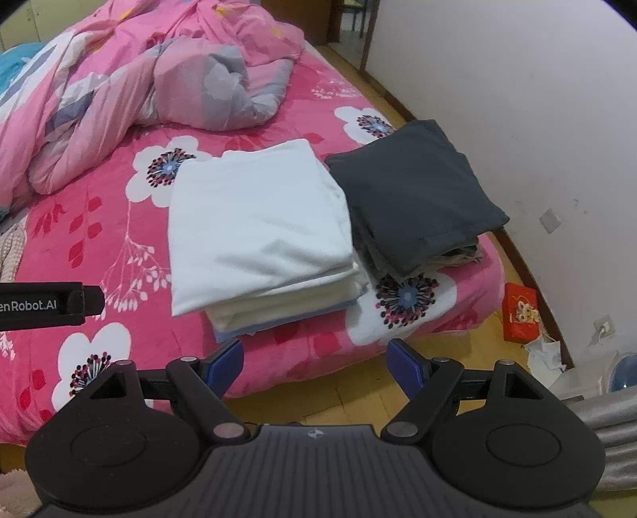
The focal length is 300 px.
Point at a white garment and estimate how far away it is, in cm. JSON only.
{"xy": [259, 229], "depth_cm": 37.0}
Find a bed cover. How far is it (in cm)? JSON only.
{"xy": [100, 231], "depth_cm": 55.6}
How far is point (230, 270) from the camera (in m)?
0.353
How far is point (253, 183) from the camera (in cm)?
42.7
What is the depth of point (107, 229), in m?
0.559
